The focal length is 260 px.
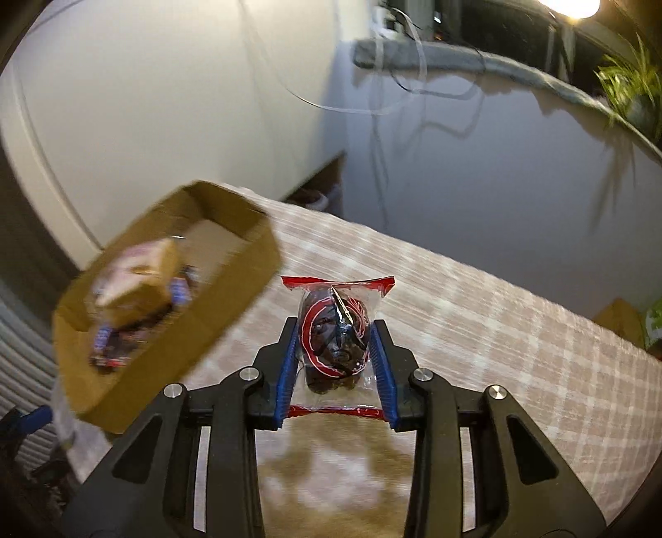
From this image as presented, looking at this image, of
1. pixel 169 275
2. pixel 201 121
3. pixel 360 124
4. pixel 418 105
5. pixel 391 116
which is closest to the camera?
pixel 169 275

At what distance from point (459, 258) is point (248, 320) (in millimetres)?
674

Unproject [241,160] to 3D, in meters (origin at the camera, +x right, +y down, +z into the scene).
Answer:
(-0.161, -0.179, 0.407)

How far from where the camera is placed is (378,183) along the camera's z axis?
2.315 feet

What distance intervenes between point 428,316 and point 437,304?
15 millimetres

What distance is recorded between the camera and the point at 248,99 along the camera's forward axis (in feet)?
1.16

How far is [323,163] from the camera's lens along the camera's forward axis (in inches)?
24.46

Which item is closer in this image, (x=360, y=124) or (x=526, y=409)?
(x=526, y=409)

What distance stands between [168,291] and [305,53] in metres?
0.51

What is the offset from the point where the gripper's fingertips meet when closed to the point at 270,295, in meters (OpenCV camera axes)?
(-0.058, -0.005, 0.103)

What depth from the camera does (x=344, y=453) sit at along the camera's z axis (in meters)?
0.14

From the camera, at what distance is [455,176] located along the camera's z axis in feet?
1.80

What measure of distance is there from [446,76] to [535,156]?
0.26 m

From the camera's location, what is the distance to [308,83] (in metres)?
0.45

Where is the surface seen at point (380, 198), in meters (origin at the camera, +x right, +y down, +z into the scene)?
(0.145, -0.189, 0.738)

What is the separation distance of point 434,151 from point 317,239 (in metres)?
0.44

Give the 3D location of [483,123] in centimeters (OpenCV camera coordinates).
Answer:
(32.4, -29.5, 41.6)

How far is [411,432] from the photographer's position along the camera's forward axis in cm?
14.5

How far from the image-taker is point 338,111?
57.4 cm

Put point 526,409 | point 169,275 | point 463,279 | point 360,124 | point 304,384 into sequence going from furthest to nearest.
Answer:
point 360,124
point 463,279
point 169,275
point 526,409
point 304,384

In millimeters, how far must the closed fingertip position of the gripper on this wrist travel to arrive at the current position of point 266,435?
106

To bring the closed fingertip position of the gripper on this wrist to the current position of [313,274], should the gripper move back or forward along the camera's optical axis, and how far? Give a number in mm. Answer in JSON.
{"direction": "forward", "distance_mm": 113}

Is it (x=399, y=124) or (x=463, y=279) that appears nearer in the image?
(x=463, y=279)

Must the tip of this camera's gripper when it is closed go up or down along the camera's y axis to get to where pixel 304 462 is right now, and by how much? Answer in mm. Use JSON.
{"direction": "down", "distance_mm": 104}

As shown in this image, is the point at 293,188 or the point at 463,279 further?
the point at 293,188

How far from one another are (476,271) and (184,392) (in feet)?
0.84

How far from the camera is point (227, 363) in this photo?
0.19 meters
